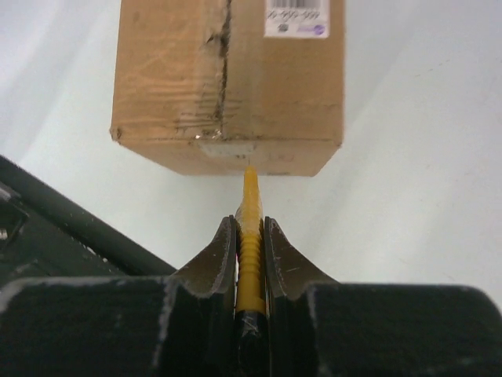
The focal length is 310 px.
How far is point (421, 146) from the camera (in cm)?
41.0
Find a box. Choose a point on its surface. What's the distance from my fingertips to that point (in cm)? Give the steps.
Where the fingertips would meet: pixel (252, 225), depth ≈ 14.9 cm
Box: pixel (227, 78), depth ≈ 24.6 cm
Forward = object depth - fingertip depth = 24.6 - 14.9 = 9.7 cm
Right of the fingertips ≈ -2.0 cm
Down from the fingertips ≈ -10.6 cm
Total distance = √(forward² + right² + down²) = √(9.7² + (-2.0)² + (-10.6)²) = 14.5 cm
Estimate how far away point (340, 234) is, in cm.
40.8
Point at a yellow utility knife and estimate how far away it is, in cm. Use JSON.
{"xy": [249, 228], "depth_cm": 12.9}
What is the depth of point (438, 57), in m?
0.420
